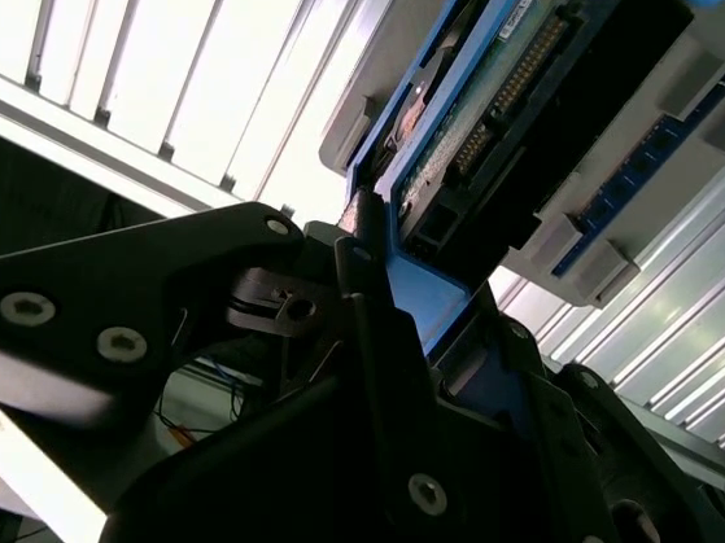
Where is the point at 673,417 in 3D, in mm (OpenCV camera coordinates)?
(250, 117, 401)

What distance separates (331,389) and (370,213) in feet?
0.232

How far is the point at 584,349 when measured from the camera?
1.217 feet

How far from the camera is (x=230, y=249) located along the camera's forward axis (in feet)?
0.332

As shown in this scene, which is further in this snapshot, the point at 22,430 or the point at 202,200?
the point at 202,200

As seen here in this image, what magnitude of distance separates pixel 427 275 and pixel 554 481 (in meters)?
0.067

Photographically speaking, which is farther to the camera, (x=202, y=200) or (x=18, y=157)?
(x=18, y=157)

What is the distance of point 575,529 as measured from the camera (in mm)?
71

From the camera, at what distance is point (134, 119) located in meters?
0.303

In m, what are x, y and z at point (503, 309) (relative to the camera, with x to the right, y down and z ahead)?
(0.098, 0.026, 0.355)

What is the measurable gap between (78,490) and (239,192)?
0.272 metres

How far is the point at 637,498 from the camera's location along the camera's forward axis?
0.095m

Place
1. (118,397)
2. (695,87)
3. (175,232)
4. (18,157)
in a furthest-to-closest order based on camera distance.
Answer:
(18,157)
(695,87)
(175,232)
(118,397)

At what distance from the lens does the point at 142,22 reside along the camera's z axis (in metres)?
0.276

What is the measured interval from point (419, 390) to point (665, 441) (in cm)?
42.9

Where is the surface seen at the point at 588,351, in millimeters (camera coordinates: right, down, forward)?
(166, 59, 372)

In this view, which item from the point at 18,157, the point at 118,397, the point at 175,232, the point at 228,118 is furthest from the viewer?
the point at 18,157

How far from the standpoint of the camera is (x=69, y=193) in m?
1.220

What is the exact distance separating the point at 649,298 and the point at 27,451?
36.7 cm

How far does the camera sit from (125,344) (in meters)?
0.073

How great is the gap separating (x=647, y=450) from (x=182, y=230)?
0.341 ft

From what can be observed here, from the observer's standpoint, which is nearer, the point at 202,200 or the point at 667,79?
the point at 667,79

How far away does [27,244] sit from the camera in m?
1.301
